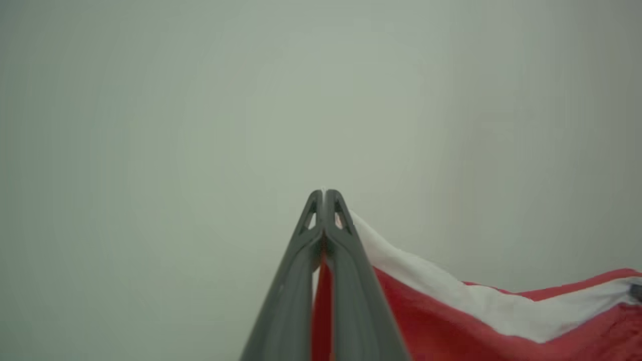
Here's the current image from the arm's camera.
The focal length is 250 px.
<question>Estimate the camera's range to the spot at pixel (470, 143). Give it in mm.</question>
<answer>505 mm.</answer>
